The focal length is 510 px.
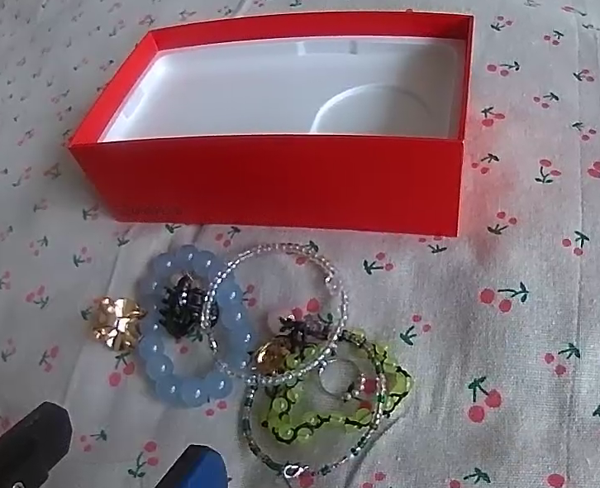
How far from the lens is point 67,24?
41.8cm

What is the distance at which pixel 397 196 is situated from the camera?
0.654 feet

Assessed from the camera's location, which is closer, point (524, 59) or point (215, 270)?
point (215, 270)

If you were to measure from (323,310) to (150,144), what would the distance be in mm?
101

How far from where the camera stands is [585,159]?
217 mm

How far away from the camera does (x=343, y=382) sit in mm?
187

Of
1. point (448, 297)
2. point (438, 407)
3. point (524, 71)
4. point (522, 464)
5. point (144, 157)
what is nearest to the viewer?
point (522, 464)

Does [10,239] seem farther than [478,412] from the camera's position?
Yes

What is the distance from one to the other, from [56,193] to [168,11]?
0.175 metres

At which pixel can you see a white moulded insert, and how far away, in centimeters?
(240, 94), 24.4 centimeters

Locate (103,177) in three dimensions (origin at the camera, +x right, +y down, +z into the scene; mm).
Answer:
(-96, -33, 234)

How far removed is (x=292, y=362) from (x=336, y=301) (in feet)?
0.103

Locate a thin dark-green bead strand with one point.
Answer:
(340, 466)

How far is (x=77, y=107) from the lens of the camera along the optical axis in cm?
33.1

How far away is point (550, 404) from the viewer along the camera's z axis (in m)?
0.161

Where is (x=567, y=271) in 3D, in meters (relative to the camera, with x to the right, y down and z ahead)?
(0.107, 0.010, 0.185)

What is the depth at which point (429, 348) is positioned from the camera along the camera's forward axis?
7.32 inches

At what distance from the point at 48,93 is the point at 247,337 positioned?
28.7cm

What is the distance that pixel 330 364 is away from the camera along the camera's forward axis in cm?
19.3
